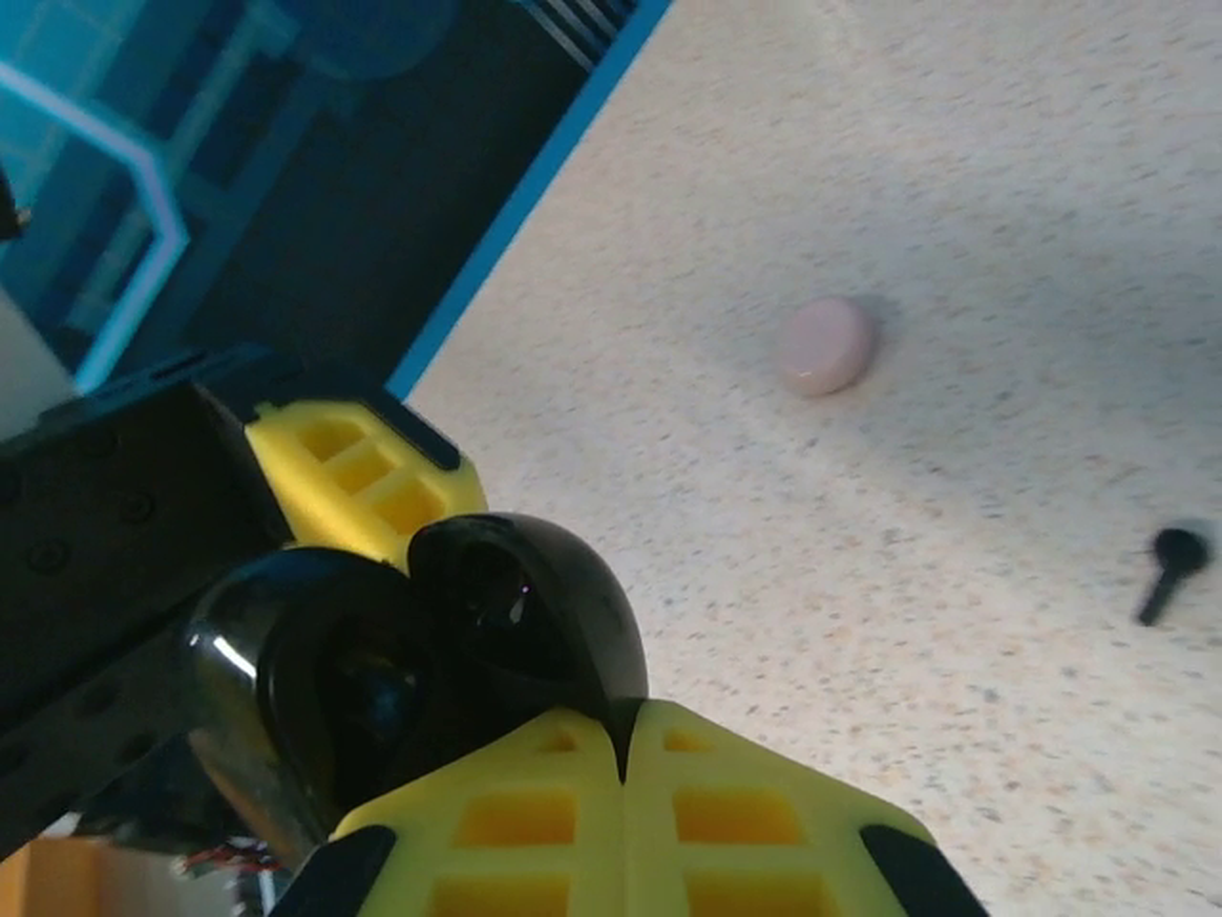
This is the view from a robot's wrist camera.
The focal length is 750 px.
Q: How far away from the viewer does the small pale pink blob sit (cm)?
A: 34.6 centimeters
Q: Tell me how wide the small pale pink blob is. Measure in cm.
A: 4.3 centimeters
